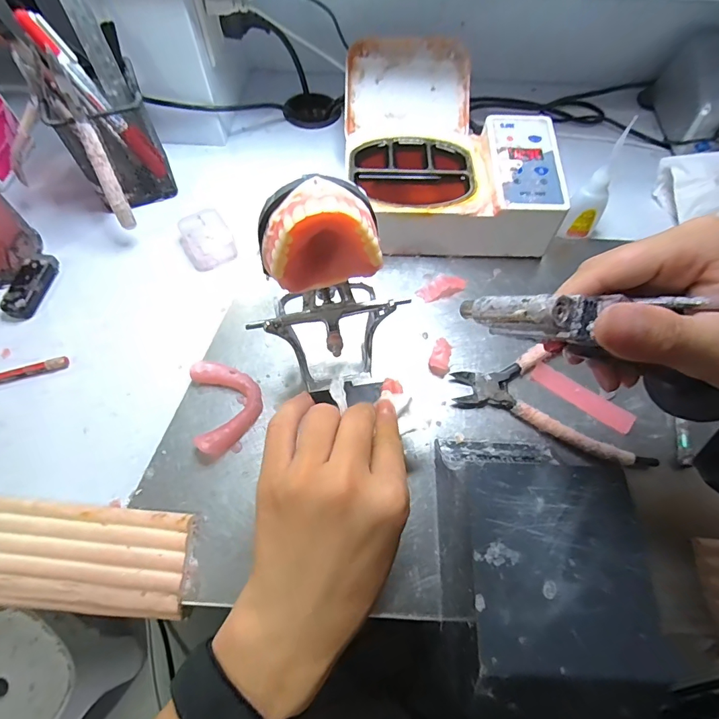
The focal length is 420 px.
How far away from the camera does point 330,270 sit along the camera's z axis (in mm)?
249

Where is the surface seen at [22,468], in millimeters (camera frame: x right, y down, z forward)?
(-240, 77, 299)

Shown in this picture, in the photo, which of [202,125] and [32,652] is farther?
[32,652]

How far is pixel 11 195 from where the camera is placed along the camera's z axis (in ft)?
1.41

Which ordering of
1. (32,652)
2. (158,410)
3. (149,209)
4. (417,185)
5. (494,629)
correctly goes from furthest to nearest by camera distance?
(32,652) → (149,209) → (417,185) → (158,410) → (494,629)

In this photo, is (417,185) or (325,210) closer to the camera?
(325,210)

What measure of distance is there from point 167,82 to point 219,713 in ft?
1.66

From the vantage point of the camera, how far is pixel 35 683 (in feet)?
2.45

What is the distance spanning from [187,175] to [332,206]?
327mm

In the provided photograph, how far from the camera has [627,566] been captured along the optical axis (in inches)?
7.72

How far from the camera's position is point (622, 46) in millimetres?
642

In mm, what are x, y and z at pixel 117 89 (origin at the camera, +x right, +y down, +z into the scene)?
(-216, -241, 374)

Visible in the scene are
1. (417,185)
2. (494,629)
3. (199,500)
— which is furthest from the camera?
(417,185)

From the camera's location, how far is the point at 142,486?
29.2 centimetres

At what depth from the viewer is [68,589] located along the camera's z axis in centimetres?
26.1

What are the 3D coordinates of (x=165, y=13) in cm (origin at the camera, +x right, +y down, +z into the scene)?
(-16.9, -30.1, 36.5)

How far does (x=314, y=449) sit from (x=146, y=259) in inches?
11.43

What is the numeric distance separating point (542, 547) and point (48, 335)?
0.40m

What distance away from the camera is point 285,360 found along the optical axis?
33.7cm

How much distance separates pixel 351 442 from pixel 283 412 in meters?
0.05

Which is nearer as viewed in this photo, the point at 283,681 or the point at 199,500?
the point at 283,681

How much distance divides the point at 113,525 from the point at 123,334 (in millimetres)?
157

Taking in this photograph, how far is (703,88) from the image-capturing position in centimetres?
45.1
